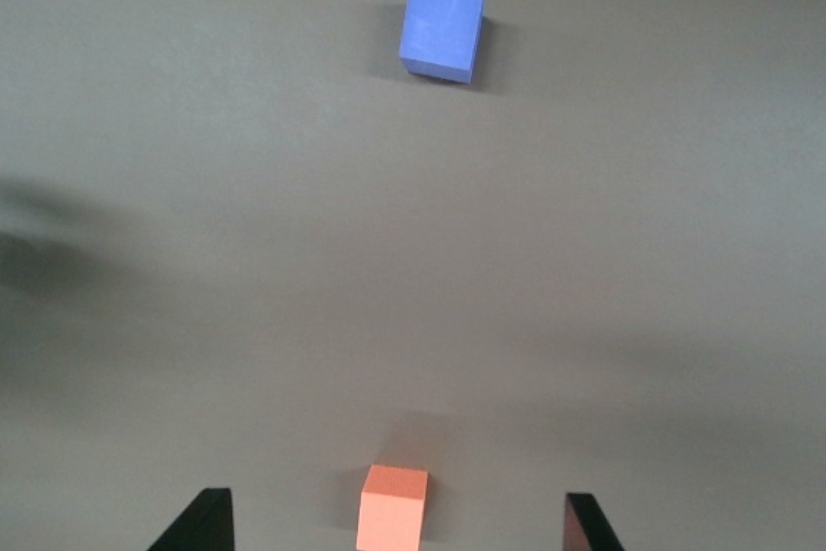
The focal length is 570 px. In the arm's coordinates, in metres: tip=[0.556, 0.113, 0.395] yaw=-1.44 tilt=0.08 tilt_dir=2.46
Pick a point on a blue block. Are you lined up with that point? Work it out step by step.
Blue block: at (442, 13)
Where the gripper would land: (448, 289)
Error right in the picture ≈ 0.000 m
Error up in the picture ≈ 0.234 m
Picture right, in the arm's axes = (cos(yaw), sin(yaw)) = (cos(-1.44), sin(-1.44)) = (0.130, -0.991)
Picture up, in the arm's axes = (-sin(yaw), cos(yaw)) = (0.991, 0.130)
Move = error right × picture right + error up × picture up = 0.000 × (0.130, -0.991) + 0.234 × (0.991, 0.130) = (0.232, 0.030) m
New position = tip + move = (0.556, 0.113) + (0.232, 0.030) = (0.788, 0.143) m
Length of the move = √(0.232² + 0.030²) = 0.234 m
Lined up (within 0.02 m)? 0.234 ≥ 0.02, so no
